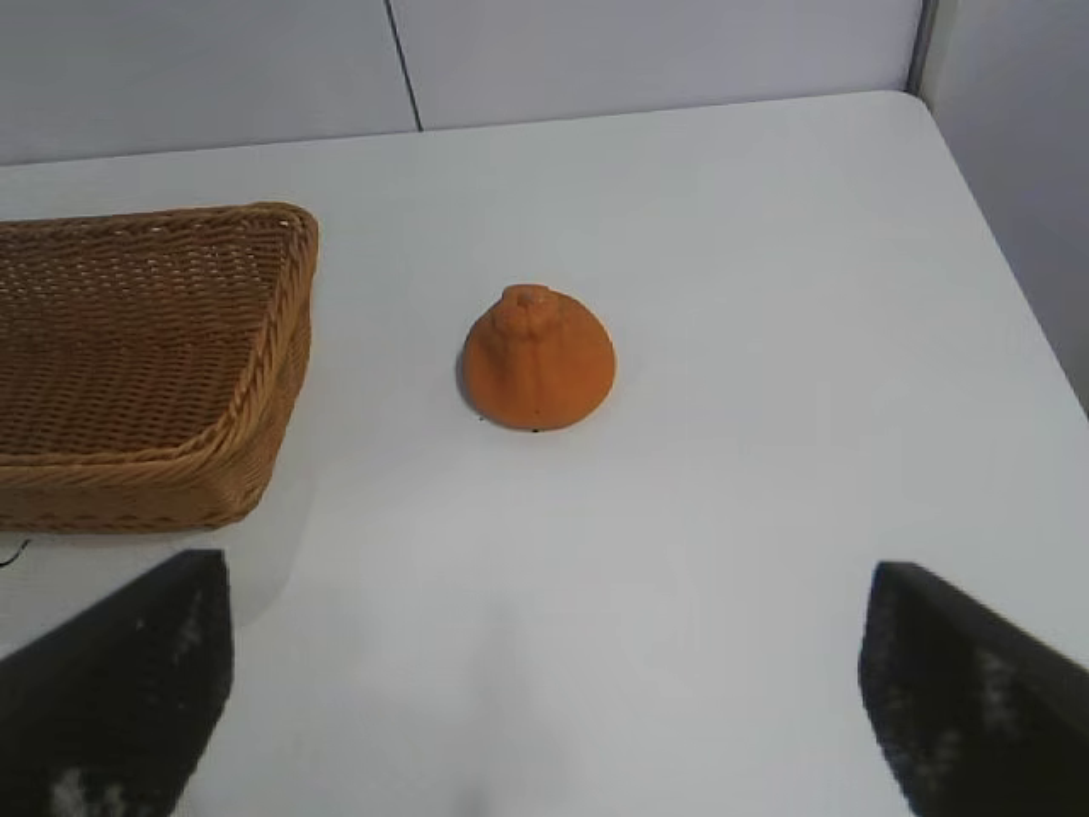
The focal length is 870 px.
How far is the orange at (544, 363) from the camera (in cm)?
53.1
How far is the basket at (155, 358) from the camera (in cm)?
52.5
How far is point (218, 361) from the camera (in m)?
0.57
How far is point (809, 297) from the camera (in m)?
0.58
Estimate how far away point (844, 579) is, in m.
0.43
